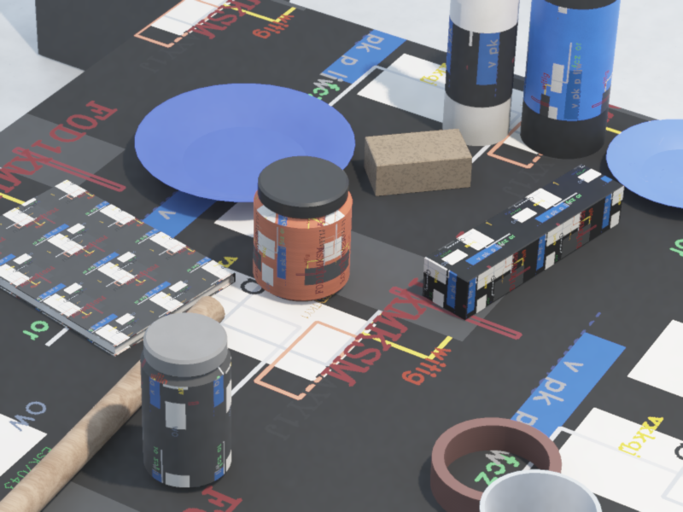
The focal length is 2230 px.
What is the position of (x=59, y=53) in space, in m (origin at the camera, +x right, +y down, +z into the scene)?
(-0.453, -0.326, 3.580)

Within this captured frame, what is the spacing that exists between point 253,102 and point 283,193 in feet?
0.913

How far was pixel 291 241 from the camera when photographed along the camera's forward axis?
1.742 meters

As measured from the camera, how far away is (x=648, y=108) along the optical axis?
11.568 feet

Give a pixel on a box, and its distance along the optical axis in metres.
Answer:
[522, 241], 1.791 metres

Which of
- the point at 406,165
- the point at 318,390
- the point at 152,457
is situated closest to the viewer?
the point at 152,457

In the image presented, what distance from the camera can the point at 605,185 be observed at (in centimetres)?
186.1

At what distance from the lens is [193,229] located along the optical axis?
73.25 inches

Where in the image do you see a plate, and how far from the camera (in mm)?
(237, 137), 1972 mm

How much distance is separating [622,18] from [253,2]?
1.684 metres

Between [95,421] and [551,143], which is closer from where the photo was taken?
[95,421]

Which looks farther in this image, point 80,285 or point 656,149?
point 656,149

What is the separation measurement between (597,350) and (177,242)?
1.167 feet

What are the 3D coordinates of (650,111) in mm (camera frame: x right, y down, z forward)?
(489, -229, 3520)

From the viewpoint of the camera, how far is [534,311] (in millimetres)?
1781

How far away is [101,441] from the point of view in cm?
161.4

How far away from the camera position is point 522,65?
362.6 cm

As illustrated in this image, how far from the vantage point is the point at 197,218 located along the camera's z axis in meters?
1.875

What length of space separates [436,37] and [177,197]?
1846mm
